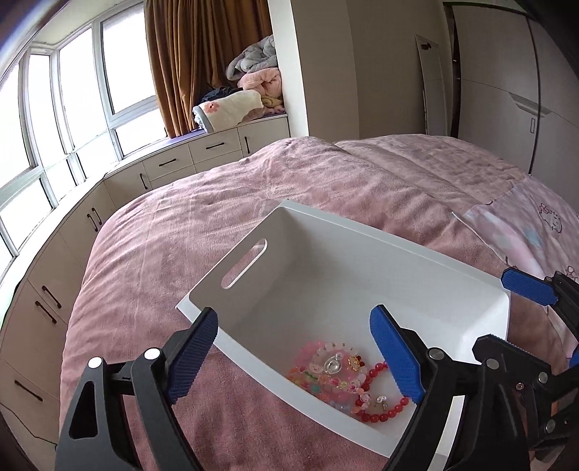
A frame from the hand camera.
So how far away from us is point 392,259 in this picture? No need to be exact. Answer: It's 216 millimetres away.
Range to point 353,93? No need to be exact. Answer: 1135 millimetres from the camera.
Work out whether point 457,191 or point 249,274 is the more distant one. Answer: Point 457,191, it's more distant.
